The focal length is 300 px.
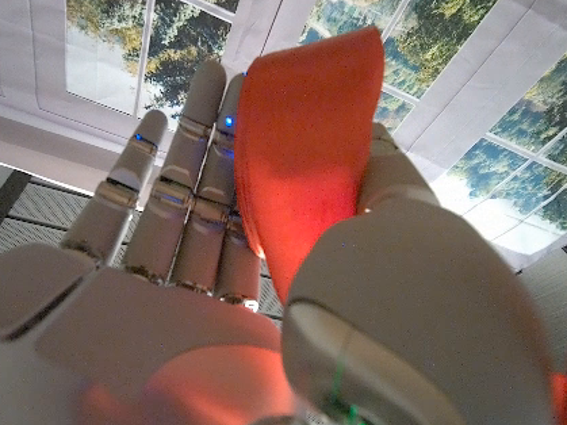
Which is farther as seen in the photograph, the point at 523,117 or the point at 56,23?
the point at 523,117

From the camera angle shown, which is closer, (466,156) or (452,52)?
(452,52)

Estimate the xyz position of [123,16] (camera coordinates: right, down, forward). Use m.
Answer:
(-0.235, -0.266, 0.410)

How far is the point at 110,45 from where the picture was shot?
0.430 metres

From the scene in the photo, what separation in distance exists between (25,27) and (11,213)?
1.060 m

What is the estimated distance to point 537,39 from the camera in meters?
0.518

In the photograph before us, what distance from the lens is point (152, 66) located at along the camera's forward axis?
18.09 inches

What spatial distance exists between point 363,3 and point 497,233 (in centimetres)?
62.1

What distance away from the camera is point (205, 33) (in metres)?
0.439

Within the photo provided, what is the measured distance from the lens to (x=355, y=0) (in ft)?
1.453

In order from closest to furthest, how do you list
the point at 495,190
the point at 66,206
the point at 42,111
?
the point at 42,111, the point at 495,190, the point at 66,206

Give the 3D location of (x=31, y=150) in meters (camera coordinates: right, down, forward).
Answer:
(-0.503, -0.114, 0.527)

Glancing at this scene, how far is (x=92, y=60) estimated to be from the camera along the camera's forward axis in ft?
1.443

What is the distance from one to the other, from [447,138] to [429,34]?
193mm

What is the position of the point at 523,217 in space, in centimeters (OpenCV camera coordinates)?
(52.8, 1.1, 78.0)

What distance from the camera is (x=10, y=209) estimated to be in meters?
1.099

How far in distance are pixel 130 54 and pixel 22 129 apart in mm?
274

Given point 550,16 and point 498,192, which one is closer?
point 550,16

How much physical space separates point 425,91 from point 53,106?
2.110 ft

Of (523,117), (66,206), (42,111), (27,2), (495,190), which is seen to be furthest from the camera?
(66,206)

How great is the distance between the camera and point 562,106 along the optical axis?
601 mm

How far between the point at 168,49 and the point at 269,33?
0.517 ft

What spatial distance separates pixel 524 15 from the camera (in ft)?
1.617
